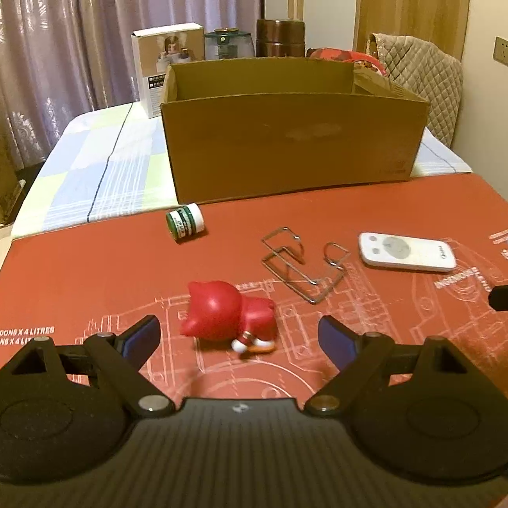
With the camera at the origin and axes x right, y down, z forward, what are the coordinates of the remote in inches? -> (6.6, 0.2, 10.3)
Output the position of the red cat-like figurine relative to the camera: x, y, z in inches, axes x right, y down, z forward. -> (-0.5, 1.7, 7.8)
